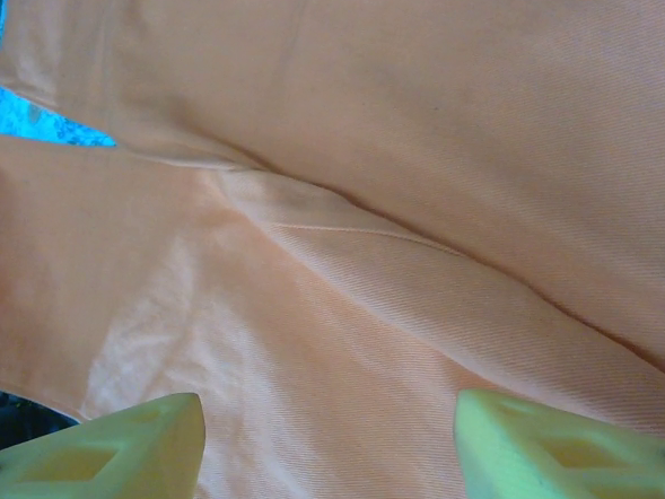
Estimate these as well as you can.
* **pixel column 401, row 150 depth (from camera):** 22.9cm
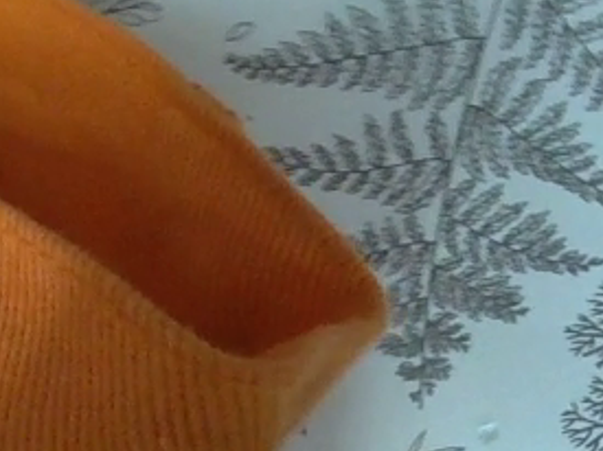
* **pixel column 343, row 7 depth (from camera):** 15.0cm
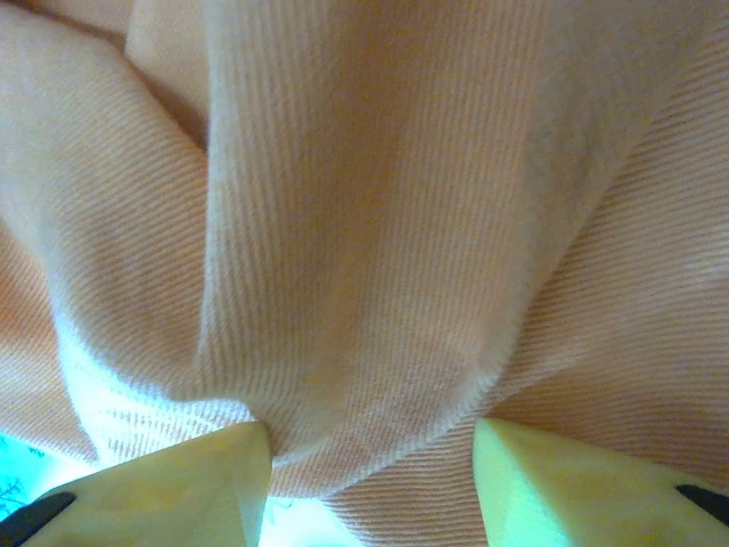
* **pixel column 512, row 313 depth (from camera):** 8.3cm
